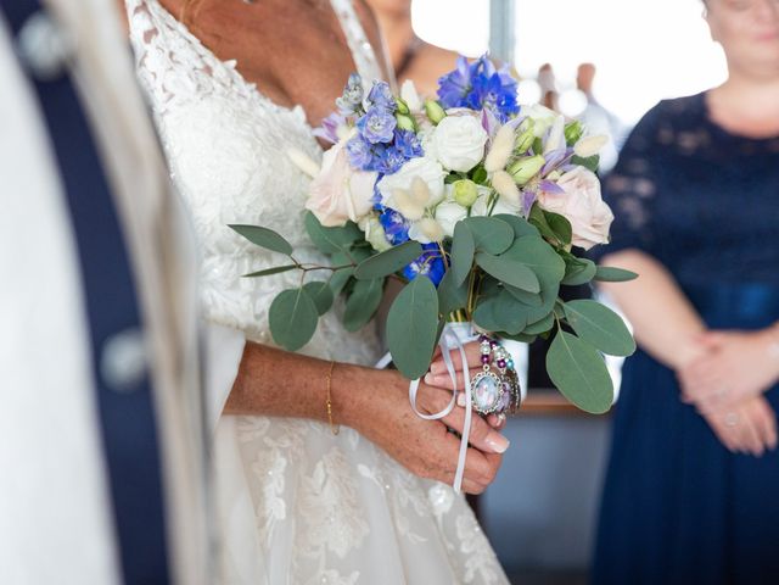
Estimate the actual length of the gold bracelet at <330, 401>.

around 0.064 m

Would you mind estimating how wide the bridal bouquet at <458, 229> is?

around 0.321 m

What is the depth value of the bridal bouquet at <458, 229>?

around 1.125 m

